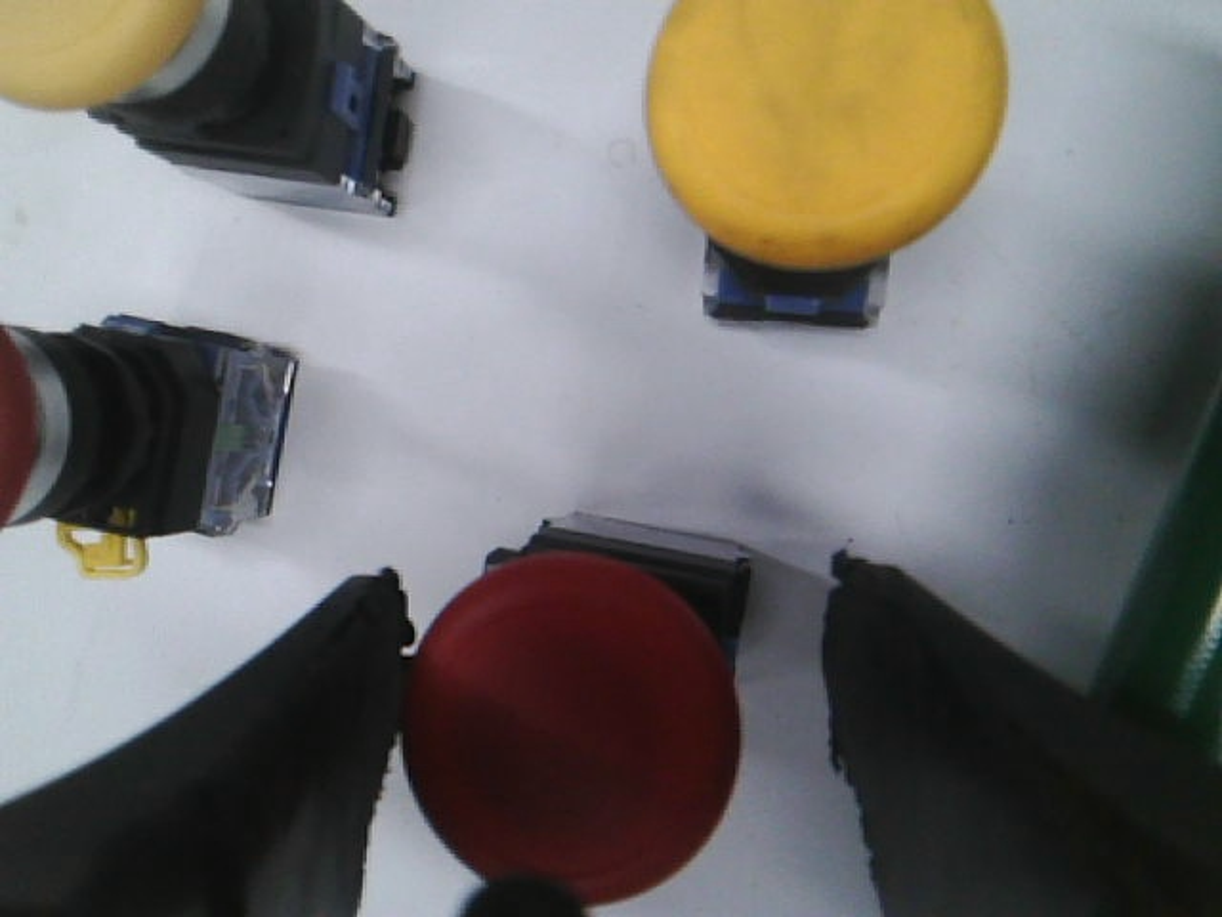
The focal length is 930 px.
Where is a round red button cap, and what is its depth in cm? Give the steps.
Pixel: (569, 717)
Edges: (408, 683), (736, 765)
Apparent size = sqrt((736 - 408)**2 + (765 - 683)**2) = 338 px
Actual size ~ 3.7 cm
Distance = focal length * actual size / apparent size = 930 * 3.7 / 338 = 10.2 cm
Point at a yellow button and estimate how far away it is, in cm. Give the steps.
Pixel: (821, 128)
Edges: (652, 134), (997, 134)
Apparent size = 997 - 652 = 345 px
Actual size ~ 3.6 cm
Distance = focal length * actual size / apparent size = 930 * 3.6 / 345 = 9.7 cm
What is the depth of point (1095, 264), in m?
0.166
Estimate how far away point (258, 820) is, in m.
0.078
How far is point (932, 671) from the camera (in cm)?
9.3
